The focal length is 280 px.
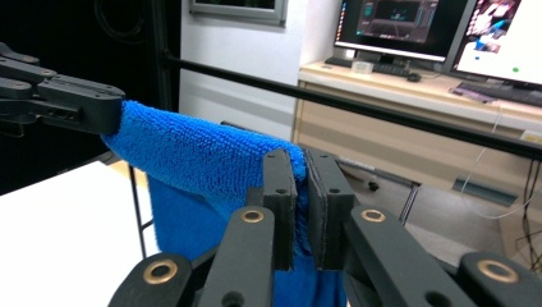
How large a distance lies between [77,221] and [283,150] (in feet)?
1.79

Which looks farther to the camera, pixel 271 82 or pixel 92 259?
pixel 271 82

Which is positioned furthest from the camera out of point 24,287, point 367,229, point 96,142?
point 96,142

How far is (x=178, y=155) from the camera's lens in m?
0.15

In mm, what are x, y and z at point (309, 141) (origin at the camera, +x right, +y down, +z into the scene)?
(223, -67, 1572)

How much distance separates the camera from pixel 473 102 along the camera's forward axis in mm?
1072

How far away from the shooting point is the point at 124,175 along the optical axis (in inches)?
25.64

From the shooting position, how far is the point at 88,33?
1.32m

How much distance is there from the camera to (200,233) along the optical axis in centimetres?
15.1

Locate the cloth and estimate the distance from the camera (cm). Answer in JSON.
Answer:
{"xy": [205, 160], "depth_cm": 13.1}

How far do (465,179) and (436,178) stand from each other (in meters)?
0.11

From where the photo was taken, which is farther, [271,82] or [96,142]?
[96,142]

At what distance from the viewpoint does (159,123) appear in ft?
0.52

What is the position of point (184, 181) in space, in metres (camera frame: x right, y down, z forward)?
(-0.045, 0.015, 0.145)

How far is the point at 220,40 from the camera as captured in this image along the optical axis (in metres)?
1.61

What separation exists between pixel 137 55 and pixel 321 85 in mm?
1035

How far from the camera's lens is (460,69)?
136.1cm

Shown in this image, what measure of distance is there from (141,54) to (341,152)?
4.088ft
